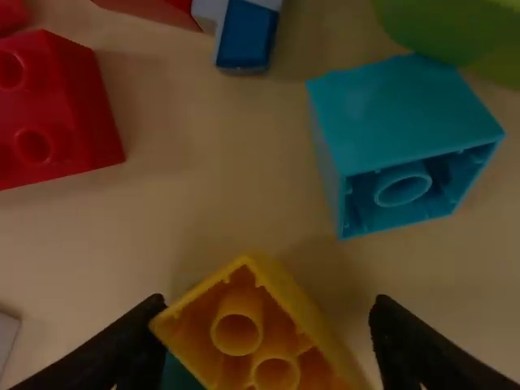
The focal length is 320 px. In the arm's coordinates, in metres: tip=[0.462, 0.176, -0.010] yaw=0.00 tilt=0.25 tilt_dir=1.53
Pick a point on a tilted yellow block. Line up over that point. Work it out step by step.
Tilted yellow block: pixel (280, 321)
Spot straight below the gripper: (268, 313)
Gap right in the image ≈ 0.004 m
Gap up in the image ≈ 0.002 m
Image right, in the arm's axes = (cos(yaw), sin(yaw)) = (cos(0.00), sin(0.00)) = (1.000, 0.000)
Image up, in the arm's axes = (-sin(yaw), cos(yaw)) = (0.000, 1.000)
Move = gap right * image right + gap up * image up = 0.004 * (1.000, 0.000) + 0.002 * (0.000, 1.000) = (0.004, 0.002) m
Target = tip + move = (0.462, 0.176) + (0.004, 0.002) = (0.466, 0.178) m
Distance to move = sqrt(0.004^2 + 0.002^2) = 0.004 m
Lined up already (within 0.02 m)? 0.004 < 0.02, so yes
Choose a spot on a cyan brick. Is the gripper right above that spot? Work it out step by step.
Cyan brick: pixel (399, 114)
Spot straight below the gripper: (268, 313)
Gap right in the image ≈ 0.028 m
Gap up in the image ≈ 0.057 m
Image right, in the arm's axes = (cos(yaw), sin(yaw)) = (cos(0.00), sin(0.00)) = (1.000, 0.000)
Image up, in the arm's axes = (-sin(yaw), cos(yaw)) = (0.000, 1.000)
Move = gap right * image right + gap up * image up = 0.028 * (1.000, 0.000) + 0.057 * (0.000, 1.000) = (0.028, 0.057) m
Target = tip + move = (0.462, 0.176) + (0.028, 0.057) = (0.490, 0.233) m
Distance to move = sqrt(0.028^2 + 0.057^2) = 0.064 m
Lined up (within 0.02 m)? 0.064 >= 0.02, so no
